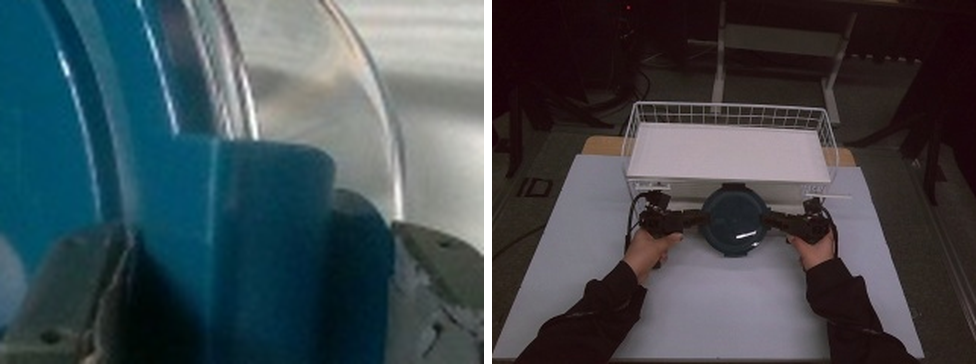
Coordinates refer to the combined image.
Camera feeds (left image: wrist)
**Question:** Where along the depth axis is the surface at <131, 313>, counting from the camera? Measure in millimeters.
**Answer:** 91 mm.

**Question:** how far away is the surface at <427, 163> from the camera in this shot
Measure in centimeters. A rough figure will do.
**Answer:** 20 cm.

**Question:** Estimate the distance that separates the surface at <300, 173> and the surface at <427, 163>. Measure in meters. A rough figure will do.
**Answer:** 0.12 m.

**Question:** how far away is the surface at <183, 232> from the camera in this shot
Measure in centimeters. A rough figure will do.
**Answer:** 9 cm.

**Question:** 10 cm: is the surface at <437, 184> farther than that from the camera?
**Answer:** Yep.

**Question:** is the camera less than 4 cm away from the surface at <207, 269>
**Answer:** Nope.

